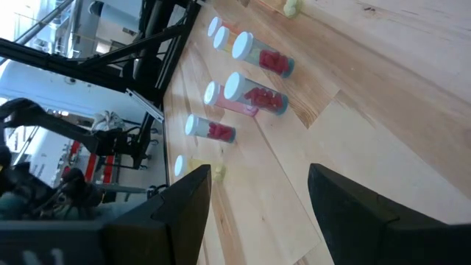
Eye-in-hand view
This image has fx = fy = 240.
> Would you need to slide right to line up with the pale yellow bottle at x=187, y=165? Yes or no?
no
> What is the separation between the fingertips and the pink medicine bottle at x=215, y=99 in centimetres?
16.2 cm
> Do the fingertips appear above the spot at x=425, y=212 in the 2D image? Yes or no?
yes
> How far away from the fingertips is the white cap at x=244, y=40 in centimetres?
15.5 cm
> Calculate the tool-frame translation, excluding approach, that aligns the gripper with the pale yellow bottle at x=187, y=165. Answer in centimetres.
7.2 cm left; 8.3 cm down
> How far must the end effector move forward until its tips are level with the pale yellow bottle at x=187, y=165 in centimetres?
16.5 cm
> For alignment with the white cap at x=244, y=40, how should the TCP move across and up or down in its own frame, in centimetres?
0.3 cm left; 6.0 cm up
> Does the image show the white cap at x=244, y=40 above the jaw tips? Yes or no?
yes
